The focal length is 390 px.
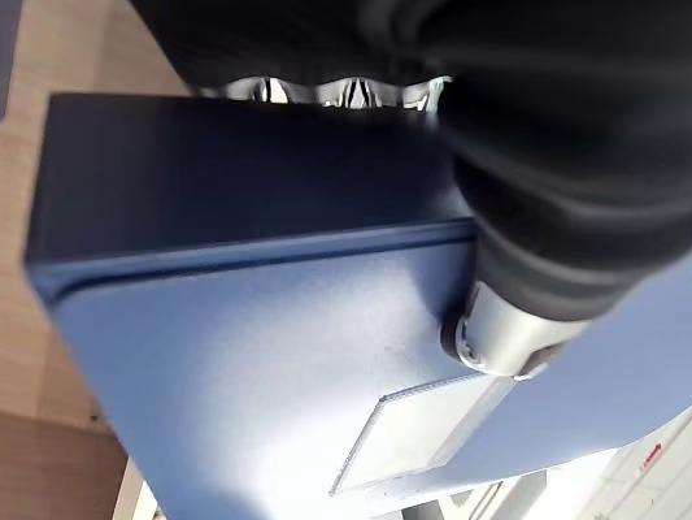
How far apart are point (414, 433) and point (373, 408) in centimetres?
3.7

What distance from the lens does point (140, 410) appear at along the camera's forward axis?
0.293 ft

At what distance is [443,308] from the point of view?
0.305 feet

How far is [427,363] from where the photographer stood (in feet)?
0.36

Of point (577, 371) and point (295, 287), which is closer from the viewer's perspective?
point (295, 287)

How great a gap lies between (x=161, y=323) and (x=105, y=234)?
0.02 meters

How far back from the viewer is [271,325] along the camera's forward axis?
8.0 cm

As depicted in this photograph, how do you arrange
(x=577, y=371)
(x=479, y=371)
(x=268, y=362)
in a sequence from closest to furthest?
(x=268, y=362)
(x=479, y=371)
(x=577, y=371)

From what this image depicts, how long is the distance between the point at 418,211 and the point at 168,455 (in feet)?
0.30

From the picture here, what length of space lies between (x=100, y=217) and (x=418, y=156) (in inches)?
2.41

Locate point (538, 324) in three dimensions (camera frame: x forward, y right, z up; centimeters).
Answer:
(8.4, 4.3, -1.4)

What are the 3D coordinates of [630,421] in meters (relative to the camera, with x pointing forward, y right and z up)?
(0.230, 0.178, -0.101)

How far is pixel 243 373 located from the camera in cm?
8.8

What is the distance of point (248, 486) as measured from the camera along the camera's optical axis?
13.3 centimetres

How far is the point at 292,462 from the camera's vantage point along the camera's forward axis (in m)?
0.13

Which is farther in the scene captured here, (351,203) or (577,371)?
(577,371)

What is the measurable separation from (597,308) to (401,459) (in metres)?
0.12

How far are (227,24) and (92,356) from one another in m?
0.06

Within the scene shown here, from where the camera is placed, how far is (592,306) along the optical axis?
0.241 ft

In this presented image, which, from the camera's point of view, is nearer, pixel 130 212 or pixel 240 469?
pixel 130 212

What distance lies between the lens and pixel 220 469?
0.390 ft

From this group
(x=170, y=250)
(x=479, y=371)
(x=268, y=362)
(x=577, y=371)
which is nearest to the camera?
(x=170, y=250)

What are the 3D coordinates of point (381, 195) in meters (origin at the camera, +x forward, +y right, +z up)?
(0.077, 0.007, 0.012)
